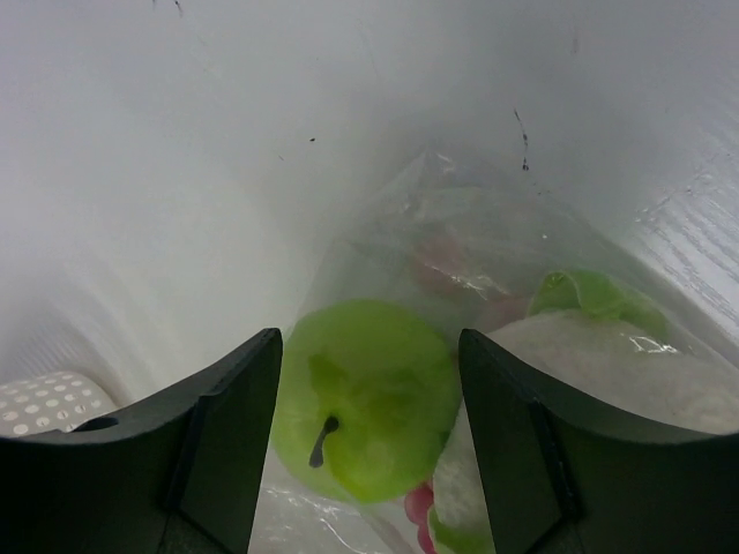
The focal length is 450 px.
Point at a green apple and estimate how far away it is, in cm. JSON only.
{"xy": [371, 397], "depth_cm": 16.3}
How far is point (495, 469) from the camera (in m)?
0.109
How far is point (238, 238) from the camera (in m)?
0.249
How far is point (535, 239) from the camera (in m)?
0.180
